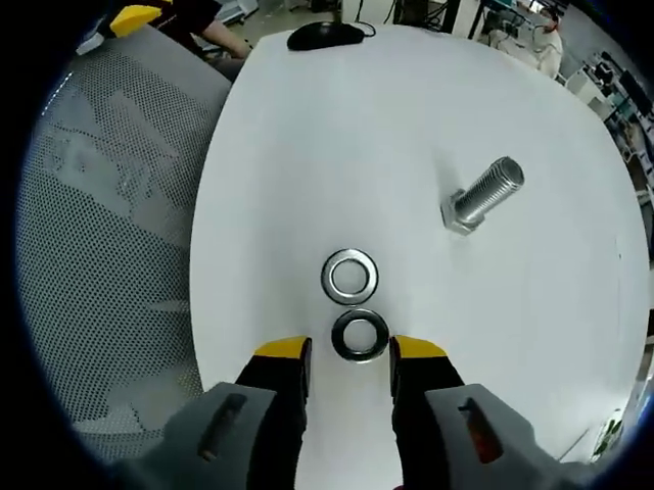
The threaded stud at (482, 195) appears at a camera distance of 10.1 centimetres.
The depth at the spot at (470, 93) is 18.2 centimetres.
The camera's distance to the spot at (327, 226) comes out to 14.7 centimetres.
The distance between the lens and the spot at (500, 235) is 13.9 centimetres.
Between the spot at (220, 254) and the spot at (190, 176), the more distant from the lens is the spot at (190, 176).
